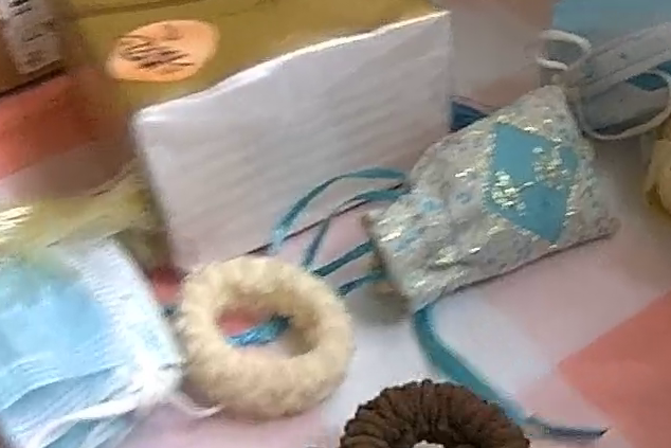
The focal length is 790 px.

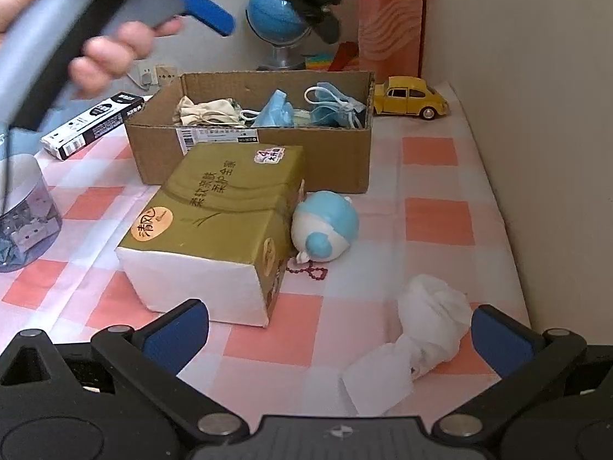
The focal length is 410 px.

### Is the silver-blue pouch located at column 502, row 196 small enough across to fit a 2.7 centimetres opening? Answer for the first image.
no

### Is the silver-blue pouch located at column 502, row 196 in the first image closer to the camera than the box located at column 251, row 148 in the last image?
yes

